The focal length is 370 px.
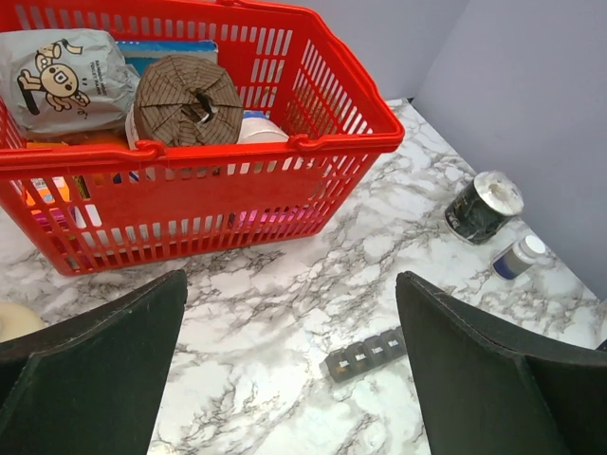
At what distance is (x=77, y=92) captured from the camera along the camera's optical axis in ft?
1.368

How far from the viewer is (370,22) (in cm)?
75.4

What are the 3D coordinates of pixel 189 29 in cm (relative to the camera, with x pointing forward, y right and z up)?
(54.1, -17.2, 29.7)

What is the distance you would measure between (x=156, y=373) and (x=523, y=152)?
2.997ft

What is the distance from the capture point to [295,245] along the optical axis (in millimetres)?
608

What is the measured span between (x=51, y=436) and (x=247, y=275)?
480 mm

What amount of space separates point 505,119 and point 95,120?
0.823 metres

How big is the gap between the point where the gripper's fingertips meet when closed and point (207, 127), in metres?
0.277

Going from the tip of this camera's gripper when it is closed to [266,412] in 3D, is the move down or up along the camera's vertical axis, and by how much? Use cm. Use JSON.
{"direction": "down", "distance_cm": 20.0}

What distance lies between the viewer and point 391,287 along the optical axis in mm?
610

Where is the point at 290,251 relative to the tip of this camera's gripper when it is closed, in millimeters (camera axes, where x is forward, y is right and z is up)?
(450, -18, -13)

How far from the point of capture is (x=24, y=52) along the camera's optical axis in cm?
39.3

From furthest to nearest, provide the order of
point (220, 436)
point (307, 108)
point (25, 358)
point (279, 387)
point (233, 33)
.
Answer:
point (307, 108) > point (233, 33) > point (279, 387) > point (220, 436) > point (25, 358)

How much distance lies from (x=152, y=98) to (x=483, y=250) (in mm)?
640

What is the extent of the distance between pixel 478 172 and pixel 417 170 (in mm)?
207

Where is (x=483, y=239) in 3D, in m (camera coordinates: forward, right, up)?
(0.712, 0.341, -0.014)

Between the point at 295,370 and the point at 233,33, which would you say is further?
the point at 233,33

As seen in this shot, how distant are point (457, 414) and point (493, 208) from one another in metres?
0.634

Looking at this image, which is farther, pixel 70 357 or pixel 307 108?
pixel 307 108

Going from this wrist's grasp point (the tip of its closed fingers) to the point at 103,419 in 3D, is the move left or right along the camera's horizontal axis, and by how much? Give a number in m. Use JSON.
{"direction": "left", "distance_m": 0.043}

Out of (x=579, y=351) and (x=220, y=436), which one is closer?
(x=579, y=351)

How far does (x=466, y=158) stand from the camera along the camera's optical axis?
94.7 centimetres

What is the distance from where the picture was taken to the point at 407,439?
472 mm

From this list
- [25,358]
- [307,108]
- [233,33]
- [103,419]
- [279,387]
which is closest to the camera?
[25,358]

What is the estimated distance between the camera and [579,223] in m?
0.767

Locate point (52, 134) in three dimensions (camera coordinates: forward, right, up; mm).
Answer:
(447, -308, 119)

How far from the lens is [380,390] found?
0.502m
